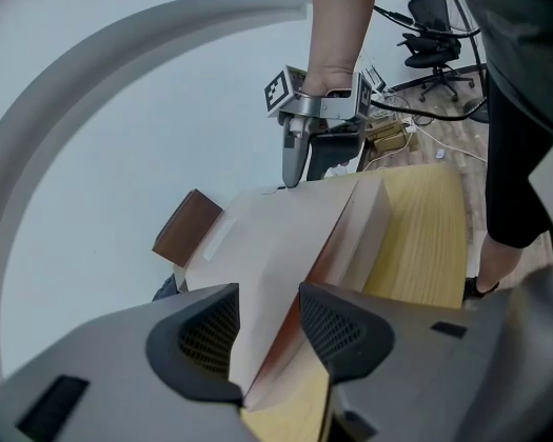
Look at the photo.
whether point (412, 176) is farther from the viewer than point (298, 115)
=> no
whether the cover at pixel (278, 224) is farther from the viewer than point (141, 235)
=> no
whether point (407, 208) is farther from the viewer than point (210, 169)
=> no
whether point (382, 125) is farther from the viewer than point (297, 94)
=> yes
Roughly how far is the cover at pixel (278, 224) from point (141, 235) in the actual scene?
=> 47.7 cm
dist point (210, 169) to point (407, 208)?
=> 57.6 cm
What's the distance between point (412, 176) and point (297, 94)?
=> 19.8 cm
